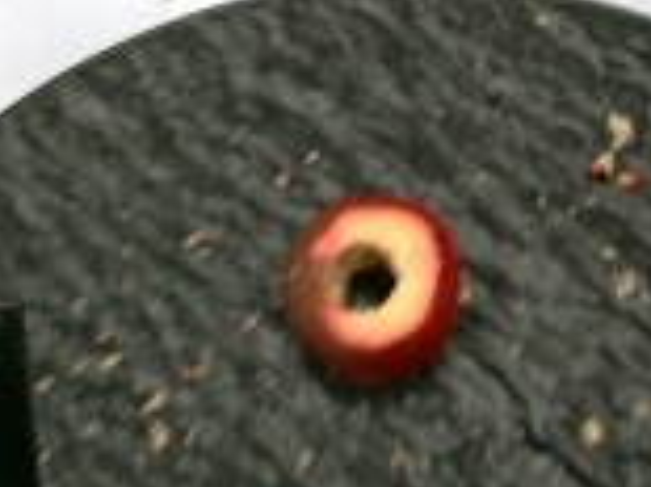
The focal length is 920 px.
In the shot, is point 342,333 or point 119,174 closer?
point 342,333

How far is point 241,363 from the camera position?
154 mm

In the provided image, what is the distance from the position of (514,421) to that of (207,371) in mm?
51

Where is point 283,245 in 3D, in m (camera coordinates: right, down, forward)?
(-0.007, 0.000, 0.158)

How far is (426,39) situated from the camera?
0.16m

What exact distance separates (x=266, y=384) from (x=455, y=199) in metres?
0.04

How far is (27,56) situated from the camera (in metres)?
0.19

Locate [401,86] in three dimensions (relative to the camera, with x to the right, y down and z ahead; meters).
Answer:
(0.013, -0.027, 0.159)

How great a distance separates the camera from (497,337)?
5.91 inches

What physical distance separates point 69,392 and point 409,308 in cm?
6.0

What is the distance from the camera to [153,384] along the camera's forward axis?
0.504 ft

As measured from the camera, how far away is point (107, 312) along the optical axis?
0.16 metres

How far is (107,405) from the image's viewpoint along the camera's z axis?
15.3 cm

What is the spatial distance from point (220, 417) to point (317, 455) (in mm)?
17

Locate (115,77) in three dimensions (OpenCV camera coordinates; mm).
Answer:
(-37, -29, 162)

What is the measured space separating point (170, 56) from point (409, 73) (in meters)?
0.04

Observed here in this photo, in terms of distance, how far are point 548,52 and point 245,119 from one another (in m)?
0.05

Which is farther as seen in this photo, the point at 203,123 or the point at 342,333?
the point at 203,123

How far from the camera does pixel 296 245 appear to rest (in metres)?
0.15

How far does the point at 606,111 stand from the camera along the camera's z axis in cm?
15.3
